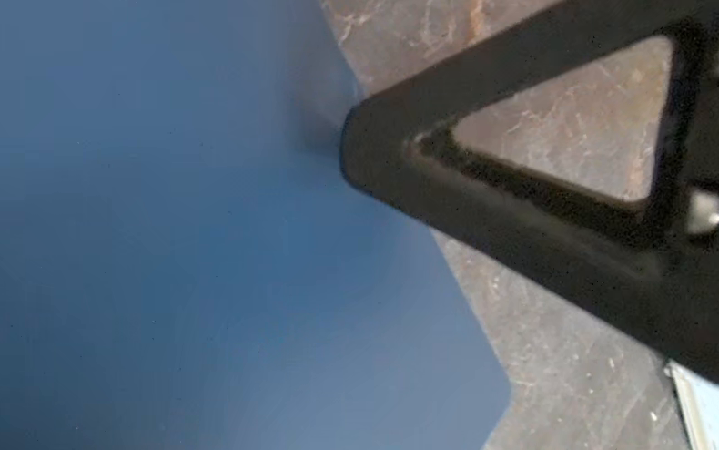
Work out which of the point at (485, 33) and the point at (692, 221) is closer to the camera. The point at (692, 221).
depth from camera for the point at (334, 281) 0.159 m.
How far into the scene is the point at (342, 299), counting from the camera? 0.160 m.
